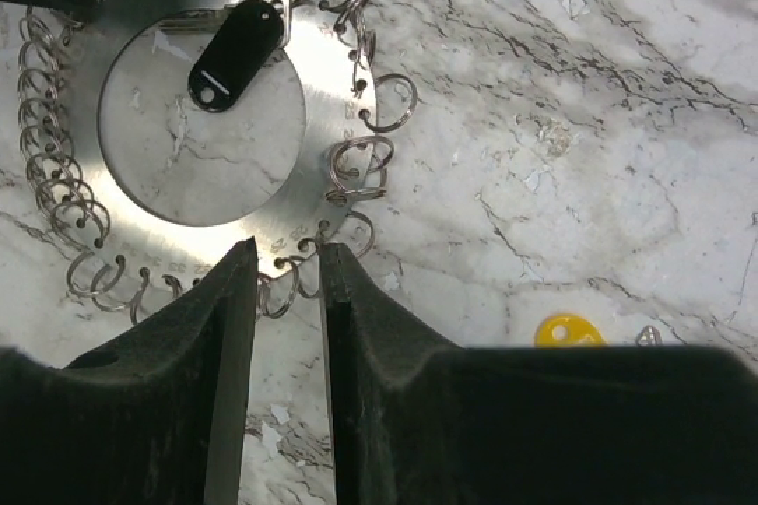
- To centre the yellow tag at (x=560, y=329), which direction would be productive to pan, right or left?
- Right
- Suppose the right side of the image were blacked out. Would the yellow tag at (x=560, y=329) be hidden?
- Yes
- If the items were listed from top to bottom as they appear in the image, would the black-tagged key at (x=249, y=35) come before the yellow tag at (x=560, y=329)?
- Yes
